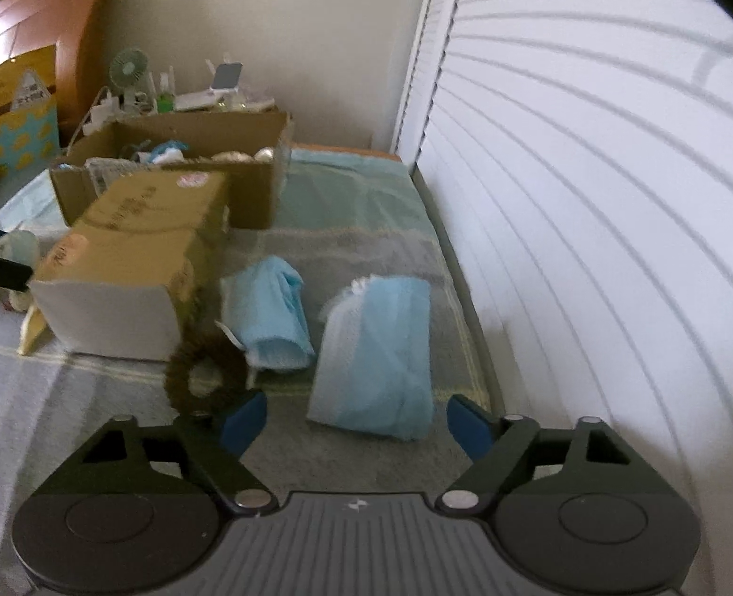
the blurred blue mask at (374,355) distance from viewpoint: 16.0 centimeters.
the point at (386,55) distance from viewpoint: 77.3 centimeters.
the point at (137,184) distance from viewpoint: 20.0 centimeters.
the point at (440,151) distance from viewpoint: 38.6 centimeters.
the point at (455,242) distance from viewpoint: 31.9 centimeters.
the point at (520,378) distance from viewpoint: 19.0 centimeters.
